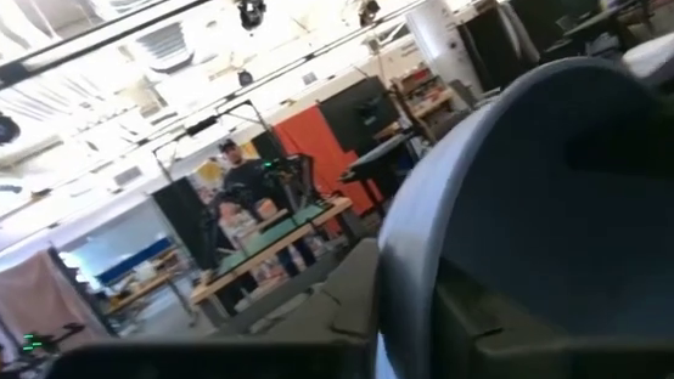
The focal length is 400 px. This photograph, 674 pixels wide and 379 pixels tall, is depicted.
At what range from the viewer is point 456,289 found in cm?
7.4

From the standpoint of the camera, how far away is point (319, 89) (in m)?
5.044

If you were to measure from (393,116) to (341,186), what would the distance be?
2.690 feet

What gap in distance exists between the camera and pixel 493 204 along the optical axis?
0.144 m

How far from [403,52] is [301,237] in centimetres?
331.7

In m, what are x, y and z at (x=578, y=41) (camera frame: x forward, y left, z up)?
(4.442, -2.840, 1.740)

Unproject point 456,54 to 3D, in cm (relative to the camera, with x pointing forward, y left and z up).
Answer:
(532.7, -165.4, 187.0)

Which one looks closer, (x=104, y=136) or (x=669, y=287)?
(x=669, y=287)

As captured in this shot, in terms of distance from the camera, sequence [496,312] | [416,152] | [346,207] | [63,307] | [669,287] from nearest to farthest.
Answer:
[496,312] → [669,287] → [346,207] → [416,152] → [63,307]

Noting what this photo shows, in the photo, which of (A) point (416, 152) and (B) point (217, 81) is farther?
(B) point (217, 81)

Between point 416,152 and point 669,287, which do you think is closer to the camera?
point 669,287

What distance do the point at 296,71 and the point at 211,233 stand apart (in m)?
2.490

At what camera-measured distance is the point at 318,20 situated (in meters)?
5.073

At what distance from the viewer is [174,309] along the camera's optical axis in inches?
202.92

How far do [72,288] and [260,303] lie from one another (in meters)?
3.241

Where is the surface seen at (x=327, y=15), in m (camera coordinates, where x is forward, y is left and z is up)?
(5.085, 0.114, 2.260)

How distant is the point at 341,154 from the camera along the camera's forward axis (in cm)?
373.2

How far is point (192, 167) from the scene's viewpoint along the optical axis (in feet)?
13.947

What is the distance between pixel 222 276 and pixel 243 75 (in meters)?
2.986

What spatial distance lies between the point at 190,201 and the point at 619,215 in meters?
4.250

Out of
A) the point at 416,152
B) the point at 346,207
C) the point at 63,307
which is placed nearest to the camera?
the point at 346,207

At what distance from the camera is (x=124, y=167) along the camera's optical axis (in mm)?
5161

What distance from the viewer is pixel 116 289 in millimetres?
5124
